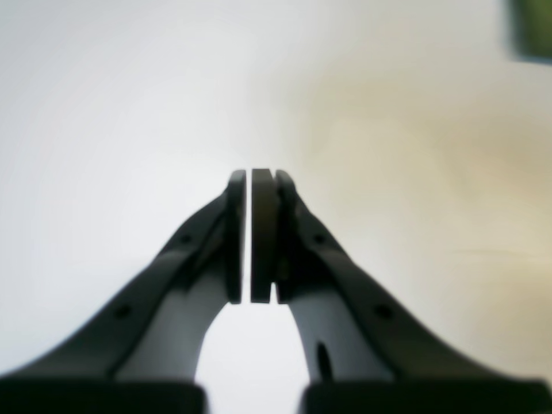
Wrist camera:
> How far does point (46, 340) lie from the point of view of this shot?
Around 17.6 cm.
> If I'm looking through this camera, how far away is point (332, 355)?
Around 7.3 cm.
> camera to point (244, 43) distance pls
Around 23.2 cm.
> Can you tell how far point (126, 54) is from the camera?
Around 24.3 cm.
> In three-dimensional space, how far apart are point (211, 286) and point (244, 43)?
Around 20.4 cm.
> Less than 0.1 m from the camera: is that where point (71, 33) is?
Nope.
